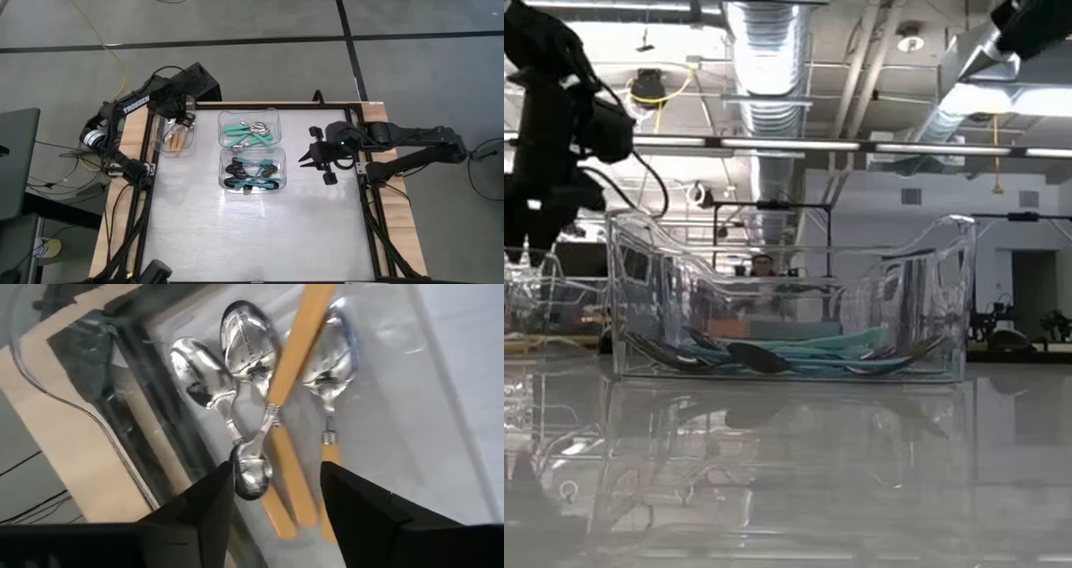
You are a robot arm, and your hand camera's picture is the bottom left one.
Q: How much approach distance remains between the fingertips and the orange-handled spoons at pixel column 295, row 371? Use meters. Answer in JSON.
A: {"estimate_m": 0.068}
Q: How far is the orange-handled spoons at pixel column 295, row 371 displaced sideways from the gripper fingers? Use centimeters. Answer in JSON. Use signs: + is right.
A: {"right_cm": 1.6}
